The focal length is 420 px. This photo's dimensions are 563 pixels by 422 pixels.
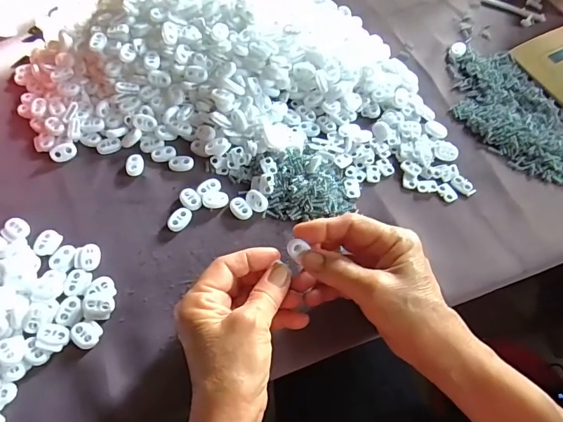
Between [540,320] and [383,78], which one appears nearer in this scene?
[383,78]

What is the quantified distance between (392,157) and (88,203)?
0.918 ft

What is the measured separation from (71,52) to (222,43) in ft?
0.518

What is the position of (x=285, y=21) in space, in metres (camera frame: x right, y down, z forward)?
(0.004, -0.192, 0.429)

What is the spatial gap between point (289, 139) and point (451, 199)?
0.515 feet

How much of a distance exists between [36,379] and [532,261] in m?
0.394

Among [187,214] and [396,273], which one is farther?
[187,214]

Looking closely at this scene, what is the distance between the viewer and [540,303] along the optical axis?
0.784 metres

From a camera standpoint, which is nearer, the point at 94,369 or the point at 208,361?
the point at 208,361

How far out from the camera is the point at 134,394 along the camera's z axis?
291 millimetres

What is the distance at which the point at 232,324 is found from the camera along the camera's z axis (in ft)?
0.823

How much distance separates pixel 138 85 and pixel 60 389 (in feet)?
0.896

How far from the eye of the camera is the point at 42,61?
0.443 meters

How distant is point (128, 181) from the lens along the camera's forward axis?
386 mm

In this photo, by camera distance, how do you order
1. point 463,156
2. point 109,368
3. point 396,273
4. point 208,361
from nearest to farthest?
1. point 208,361
2. point 396,273
3. point 109,368
4. point 463,156

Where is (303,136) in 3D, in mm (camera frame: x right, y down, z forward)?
(21, -72, 407)

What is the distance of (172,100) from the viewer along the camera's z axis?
1.333 ft

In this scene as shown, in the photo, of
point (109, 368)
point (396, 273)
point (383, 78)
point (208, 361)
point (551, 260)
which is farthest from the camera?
point (383, 78)

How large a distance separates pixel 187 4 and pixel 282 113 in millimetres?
148

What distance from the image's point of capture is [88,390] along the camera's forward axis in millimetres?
294

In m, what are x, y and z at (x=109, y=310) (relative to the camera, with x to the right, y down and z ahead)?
(-0.131, 0.076, 0.323)

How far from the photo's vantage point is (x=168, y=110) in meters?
0.402

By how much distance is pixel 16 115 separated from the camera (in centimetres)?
42.5
